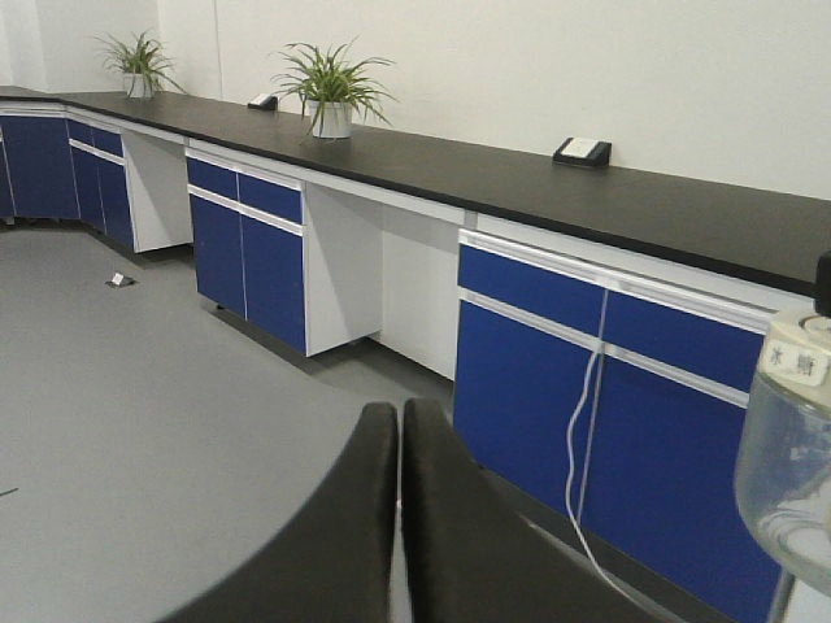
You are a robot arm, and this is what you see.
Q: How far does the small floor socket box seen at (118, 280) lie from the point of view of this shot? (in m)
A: 2.919
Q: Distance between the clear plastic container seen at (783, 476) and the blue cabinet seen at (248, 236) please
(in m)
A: 2.043
